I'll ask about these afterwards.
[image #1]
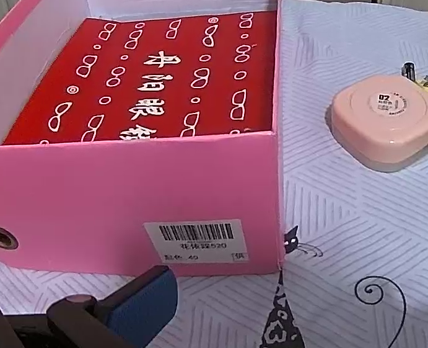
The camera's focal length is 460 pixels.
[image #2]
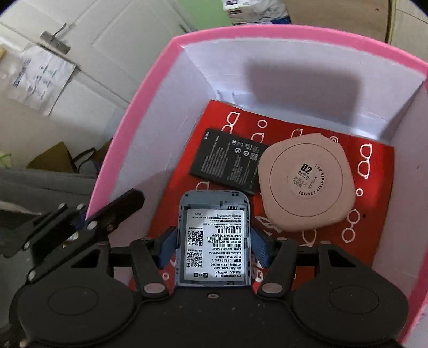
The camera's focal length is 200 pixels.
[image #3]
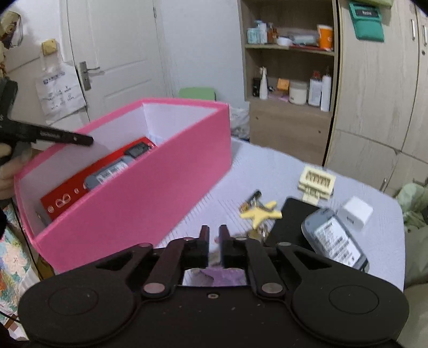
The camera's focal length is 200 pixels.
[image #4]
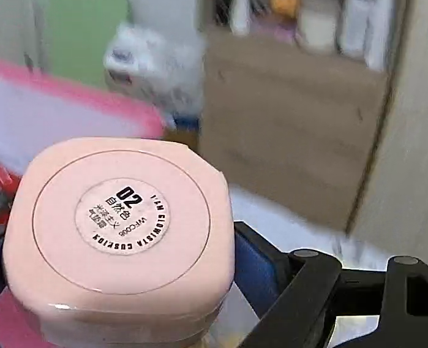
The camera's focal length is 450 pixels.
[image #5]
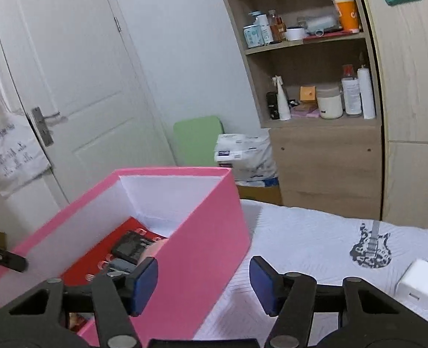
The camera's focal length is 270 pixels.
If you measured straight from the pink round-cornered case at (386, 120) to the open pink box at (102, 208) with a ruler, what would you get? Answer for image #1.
About 197 mm, straight-line.
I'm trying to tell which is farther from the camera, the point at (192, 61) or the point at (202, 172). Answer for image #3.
It would be the point at (192, 61).
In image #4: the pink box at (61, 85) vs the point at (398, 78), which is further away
The point at (398, 78), it's more distant.
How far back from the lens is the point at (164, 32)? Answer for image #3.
1308 mm, roughly.
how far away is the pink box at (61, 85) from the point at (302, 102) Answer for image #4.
They're about 817 mm apart.
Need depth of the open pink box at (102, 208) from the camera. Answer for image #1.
Somewhere near 230 mm.
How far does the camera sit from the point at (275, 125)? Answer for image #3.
The camera is 1023 mm from the point at (275, 125).
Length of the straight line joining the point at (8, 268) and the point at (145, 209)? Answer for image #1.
Looks like 141 mm.
